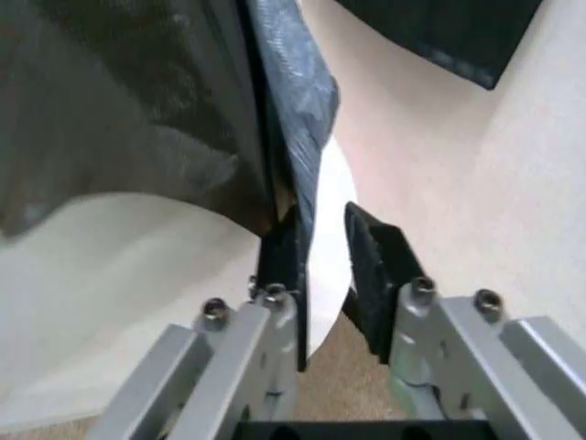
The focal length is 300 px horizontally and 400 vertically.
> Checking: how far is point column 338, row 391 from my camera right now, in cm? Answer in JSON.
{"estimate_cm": 53.3}
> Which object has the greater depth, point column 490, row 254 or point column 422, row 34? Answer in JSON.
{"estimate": "point column 490, row 254"}
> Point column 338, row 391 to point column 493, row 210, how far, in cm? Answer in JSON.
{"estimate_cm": 33.7}
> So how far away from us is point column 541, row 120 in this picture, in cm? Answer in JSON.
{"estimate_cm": 29.7}
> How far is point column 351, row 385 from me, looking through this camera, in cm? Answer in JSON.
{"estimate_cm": 54.2}
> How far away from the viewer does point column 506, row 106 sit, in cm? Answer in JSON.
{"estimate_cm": 31.5}
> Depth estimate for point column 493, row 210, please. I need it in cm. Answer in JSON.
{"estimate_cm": 35.6}
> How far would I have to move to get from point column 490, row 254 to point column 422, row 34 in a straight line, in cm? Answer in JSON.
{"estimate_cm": 22.2}
